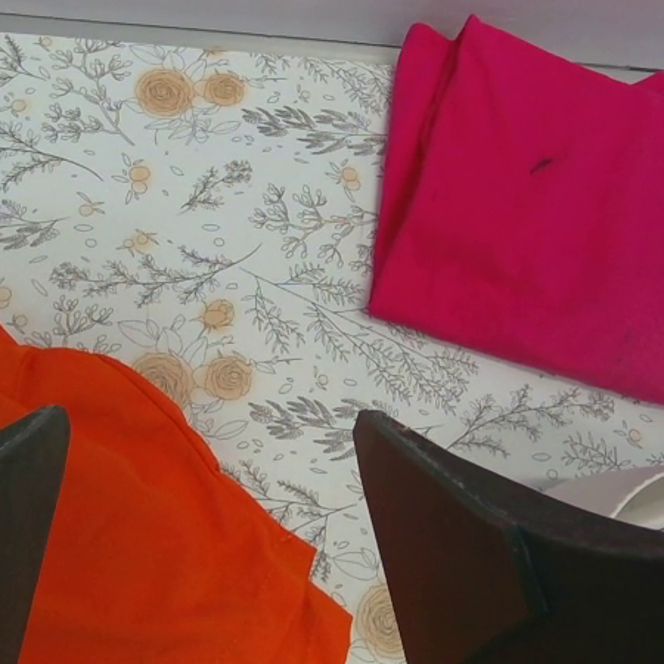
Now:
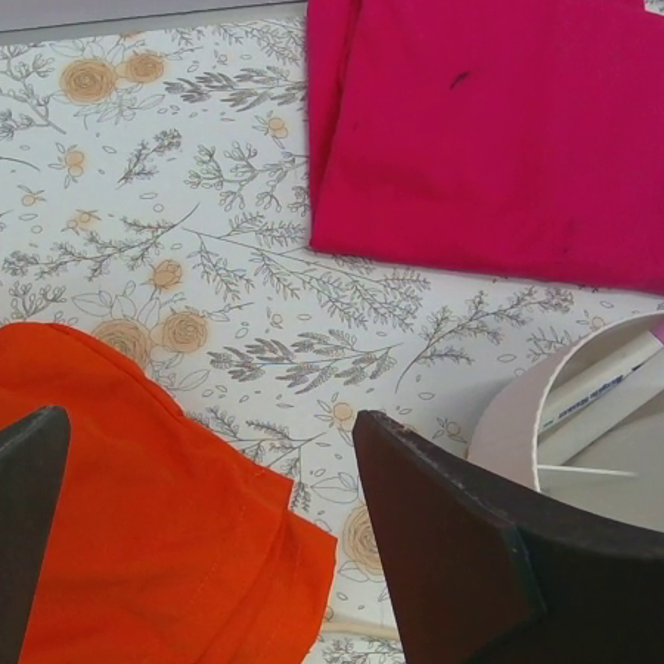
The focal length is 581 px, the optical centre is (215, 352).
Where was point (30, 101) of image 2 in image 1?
[101, 103]
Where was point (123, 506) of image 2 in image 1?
[151, 561]
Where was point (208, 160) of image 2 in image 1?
[276, 200]
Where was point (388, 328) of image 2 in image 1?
[431, 407]
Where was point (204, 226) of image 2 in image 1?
[263, 270]
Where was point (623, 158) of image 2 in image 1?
out of view
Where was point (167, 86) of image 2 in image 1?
[245, 113]
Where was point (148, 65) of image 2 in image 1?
[228, 88]
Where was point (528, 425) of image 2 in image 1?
hidden
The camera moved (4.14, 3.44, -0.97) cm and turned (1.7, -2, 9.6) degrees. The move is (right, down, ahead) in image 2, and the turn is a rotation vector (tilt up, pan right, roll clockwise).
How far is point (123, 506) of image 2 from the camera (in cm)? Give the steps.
Match in image 1: (151, 561)
Lens distortion: small
Without the rotation = (151, 561) rotated by (-1.7, 2, -9.6) degrees = (208, 586)
Shift in x = 208 − 123 = 85 px
Pixels from centre = 208 − 215 = -7 px
Depth = (focal length × move right − pixels from centre × move ahead) ÷ shift = (581 × 4.14 − (-7) × (-0.97)) ÷ 85 = (2405.34 − 6.79) ÷ 85 = 2398.55 ÷ 85 = 28.2 cm
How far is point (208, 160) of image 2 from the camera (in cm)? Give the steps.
Match in image 1: (276, 200)
Lens distortion: small
Without the rotation = (276, 200) rotated by (-1.7, 2, -9.6) degrees = (271, 208)
Shift in x = 271 − 208 = 63 px
Pixels from centre = 271 − 215 = 56 px
Depth = (focal length × move right − pixels from centre × move ahead) ÷ shift = (581 × 4.14 − 56 × (-0.97)) ÷ 63 = (2405.34 − (-54.32)) ÷ 63 = 2459.66 ÷ 63 = 39.0 cm
